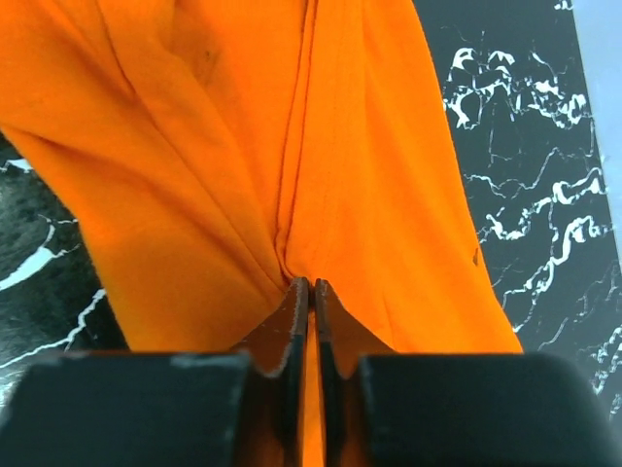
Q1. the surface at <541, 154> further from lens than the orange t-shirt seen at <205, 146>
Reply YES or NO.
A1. YES

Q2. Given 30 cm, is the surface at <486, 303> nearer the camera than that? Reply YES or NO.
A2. YES

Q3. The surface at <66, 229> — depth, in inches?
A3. 4.8

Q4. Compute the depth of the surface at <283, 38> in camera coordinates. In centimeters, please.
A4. 15.4

